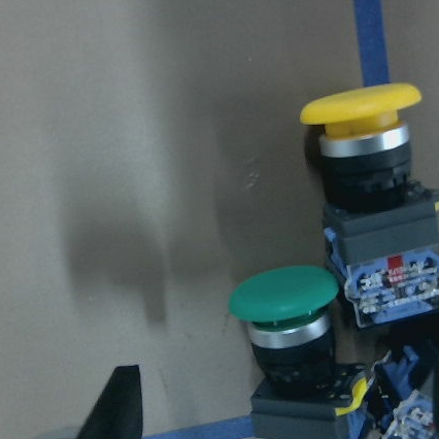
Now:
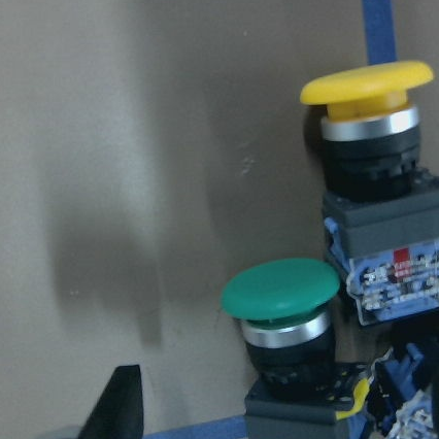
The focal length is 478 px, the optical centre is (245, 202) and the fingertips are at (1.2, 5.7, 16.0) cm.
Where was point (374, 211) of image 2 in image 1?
[369, 221]
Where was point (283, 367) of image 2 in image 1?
[286, 366]
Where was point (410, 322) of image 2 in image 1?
[405, 324]
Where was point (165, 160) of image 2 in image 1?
[177, 175]
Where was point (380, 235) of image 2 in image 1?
[375, 243]
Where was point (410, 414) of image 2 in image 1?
[407, 412]
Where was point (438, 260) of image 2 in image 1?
[429, 266]
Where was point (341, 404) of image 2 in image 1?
[340, 401]
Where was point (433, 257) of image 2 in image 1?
[425, 263]
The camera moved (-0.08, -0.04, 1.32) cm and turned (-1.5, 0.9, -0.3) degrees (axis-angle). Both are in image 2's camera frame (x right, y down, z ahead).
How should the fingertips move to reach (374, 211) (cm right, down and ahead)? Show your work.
In image 1: (369, 221)
Lens distortion: small
Without the rotation = (369, 221) rotated by (1.5, -0.9, 0.3) degrees = (361, 209)
Shift in x = 361 - 374 = -13 px
Pixels from centre = 361 - 245 = 116 px
Depth = (focal length * move right - pixels from centre * move ahead) / shift = (478 * (-0.08) - 116 * 1.32) / (-13) = (-38.24 - 153.12) / (-13) = -191.36 / (-13) = 14.7 cm
Right of the camera = (x - centre x) * depth / focal length = (374 - 245) * 14.7 / 478 = 4.0 cm
Down from the camera = (y - centre y) * depth / focal length = (211 - 202) * 14.7 / 478 = 0.3 cm
From the fingertips = (right, down, depth) - fingertips = (4.0, 0.3, 14.7) - (1.2, 5.7, 16.0) = (2.8, -5.4, -1.3) cm
Is that point where the fingertips would close? no
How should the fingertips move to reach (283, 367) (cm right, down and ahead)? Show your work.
In image 1: (286, 366)
Lens distortion: small
Without the rotation = (286, 366) rotated by (1.5, -0.9, 0.3) degrees = (277, 352)
Shift in y = 352 - 367 = -15 px
Pixels from centre = 352 - 202 = 150 px
Depth = (focal length * move down - pixels from centre * move ahead) / shift = (478 * (-0.04) - 150 * 1.32) / (-15) = (-19.12 - 198) / (-15) = -217.12 / (-15) = 14.5 cm
Right of the camera = (x - centre x) * depth / focal length = (283 - 245) * 14.5 / 478 = 1.2 cm
Down from the camera = (y - centre y) * depth / focal length = (367 - 202) * 14.5 / 478 = 5.0 cm
From the fingertips = (right, down, depth) - fingertips = (1.2, 5.0, 14.5) - (1.2, 5.7, 16.0) = (0.0, -0.7, -1.5) cm
Is that point where the fingertips would close? yes
